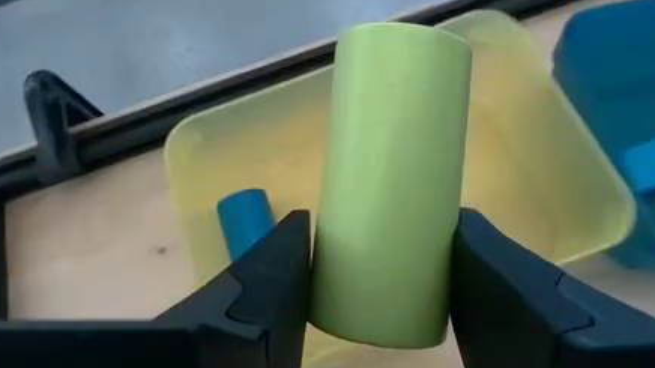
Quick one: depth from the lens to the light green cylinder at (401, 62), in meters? 0.095 m
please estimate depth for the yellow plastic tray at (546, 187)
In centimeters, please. 26.1 cm
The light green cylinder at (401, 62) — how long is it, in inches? 2.4 in
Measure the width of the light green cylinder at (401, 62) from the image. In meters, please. 0.028 m
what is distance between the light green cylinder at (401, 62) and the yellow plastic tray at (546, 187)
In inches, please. 7.9 in
